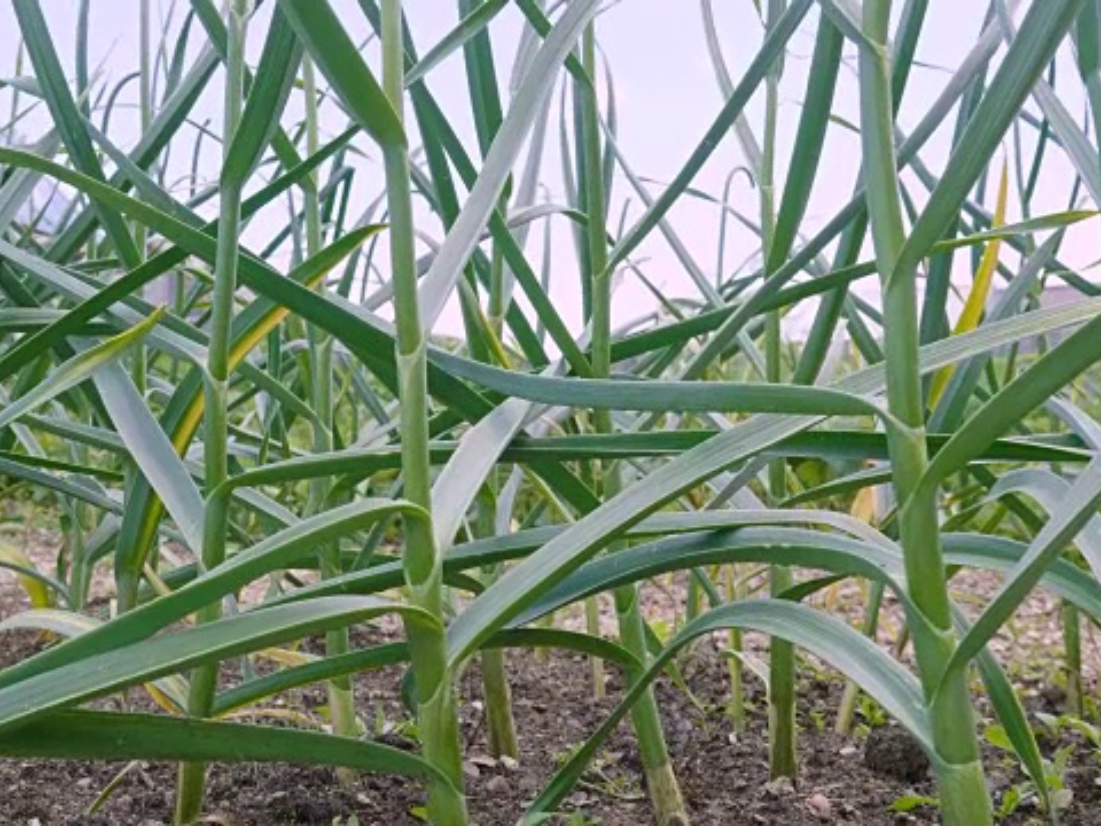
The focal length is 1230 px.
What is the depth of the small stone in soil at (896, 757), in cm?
80.9
